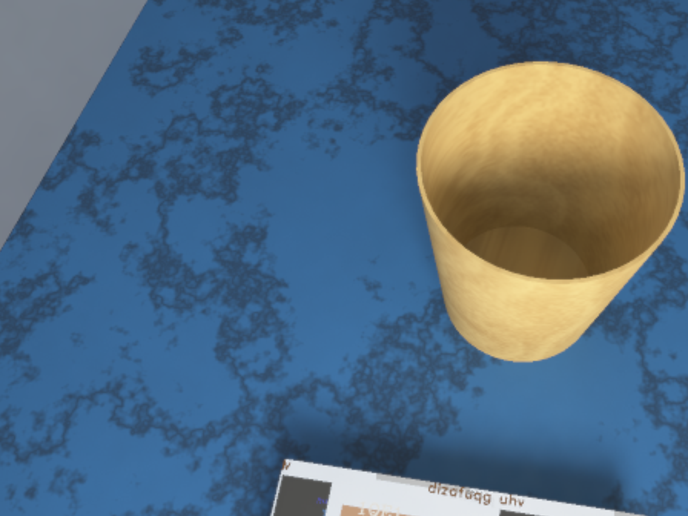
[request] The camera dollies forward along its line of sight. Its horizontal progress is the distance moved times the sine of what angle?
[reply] 28°
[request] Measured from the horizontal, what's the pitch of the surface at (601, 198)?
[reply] 84°
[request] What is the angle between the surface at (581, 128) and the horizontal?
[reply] 84°
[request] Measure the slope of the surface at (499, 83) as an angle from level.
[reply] 84°
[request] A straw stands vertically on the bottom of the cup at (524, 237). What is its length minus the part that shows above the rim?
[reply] 4 inches
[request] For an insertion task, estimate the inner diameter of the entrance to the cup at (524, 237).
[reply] 4 inches
